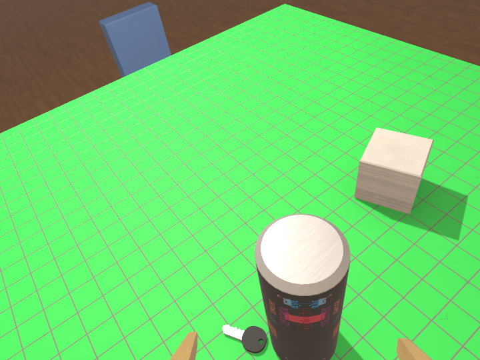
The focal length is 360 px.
How far ahead of your fingertips is the key at (x=248, y=337), counting only the way the gripper faces? Roughly is fine. Reply in plain English.
The approach-axis offset between the TCP and the key at (x=248, y=337) is 16cm.
How far ahead of your fingertips is the can at (x=303, y=285), counting only the way the gripper faces? Roughly is fine. Reply in plain English.
The approach-axis offset between the TCP and the can at (x=303, y=285) is 7cm.
How far ahead of your fingertips is the cube at (x=392, y=169), counting only the way the gripper faces? Roughly is fine. Reply in plain English.
The approach-axis offset between the TCP and the cube at (x=392, y=169) is 23cm.
How far ahead of your fingertips is the spot at pixel (x=398, y=257), counting only the way the gripper faces? Roughly is fine. Reply in plain English.
The approach-axis offset between the TCP and the spot at pixel (x=398, y=257) is 22cm.
How far ahead of your fingertips is the spot at pixel (x=407, y=109), counting only the way the gripper faces? Roughly is fine. Reply in plain English.
The approach-axis offset between the TCP and the spot at pixel (x=407, y=109) is 40cm.
How far ahead of your fingertips is the spot at pixel (x=447, y=161), counting only the way the gripper faces? Roughly is fine. Reply in plain English.
The approach-axis offset between the TCP and the spot at pixel (x=447, y=161) is 31cm.
